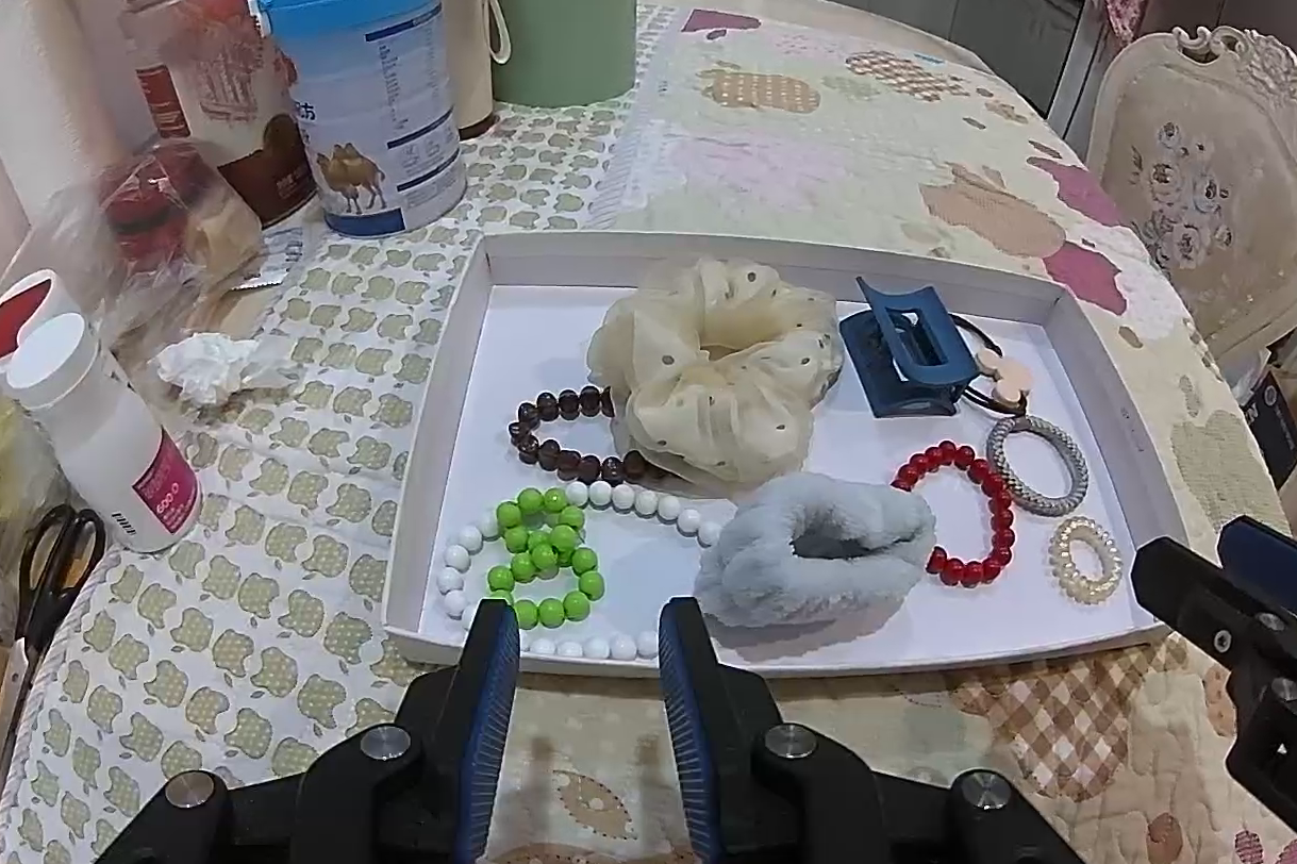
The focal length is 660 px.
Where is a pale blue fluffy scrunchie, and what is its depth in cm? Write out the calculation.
Pixel: (794, 531)
Edges: (811, 473), (817, 621)
Apparent size = sqrt((817 - 811)^2 + (621 - 473)^2) = 148 px
True size: about 4.7 cm
Distance = focal length * true size / apparent size = 660 * 4.7 / 148 = 21.0 cm
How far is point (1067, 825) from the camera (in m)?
0.171
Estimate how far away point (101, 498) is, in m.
0.213
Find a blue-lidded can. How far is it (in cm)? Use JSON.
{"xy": [356, 17], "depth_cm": 26.3}
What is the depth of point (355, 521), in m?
0.259
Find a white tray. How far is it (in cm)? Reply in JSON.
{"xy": [528, 304], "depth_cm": 32.9}
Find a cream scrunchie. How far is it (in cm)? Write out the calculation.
Pixel: (717, 358)
Edges: (602, 324), (812, 407)
Apparent size = sqrt((812 - 602)^2 + (407 - 324)^2) = 226 px
True size: about 9.2 cm
Distance = focal length * true size / apparent size = 660 * 9.2 / 226 = 26.9 cm
